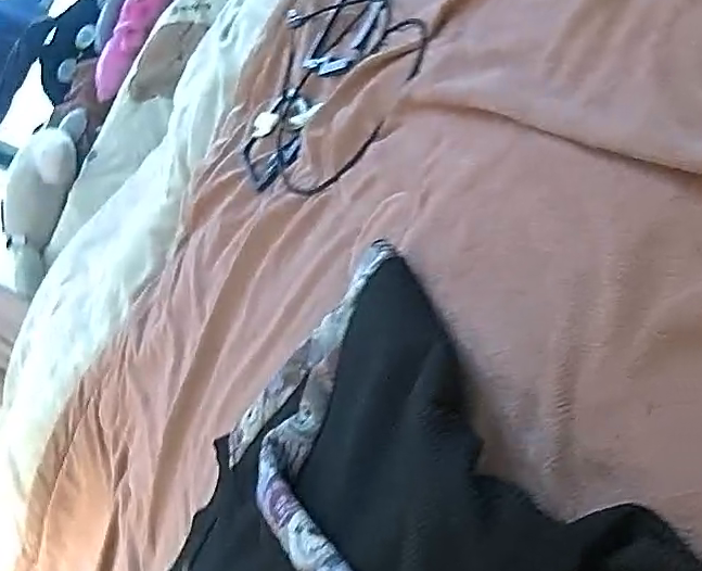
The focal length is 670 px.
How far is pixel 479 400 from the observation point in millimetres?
303

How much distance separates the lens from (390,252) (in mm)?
395

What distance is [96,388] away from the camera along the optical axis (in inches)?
35.11

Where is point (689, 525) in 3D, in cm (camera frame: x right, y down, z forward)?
(11.8, 8.2, 20.9)

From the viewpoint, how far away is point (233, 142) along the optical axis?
790mm

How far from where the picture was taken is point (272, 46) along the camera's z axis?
0.78m

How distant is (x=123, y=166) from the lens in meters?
1.40

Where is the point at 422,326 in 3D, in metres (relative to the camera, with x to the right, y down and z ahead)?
(0.035, 0.020, 0.339)

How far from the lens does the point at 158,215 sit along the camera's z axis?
0.95 m

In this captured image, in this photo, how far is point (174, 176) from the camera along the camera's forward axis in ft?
3.10

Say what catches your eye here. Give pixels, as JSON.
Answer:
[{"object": "shirt", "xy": [431, 480]}]
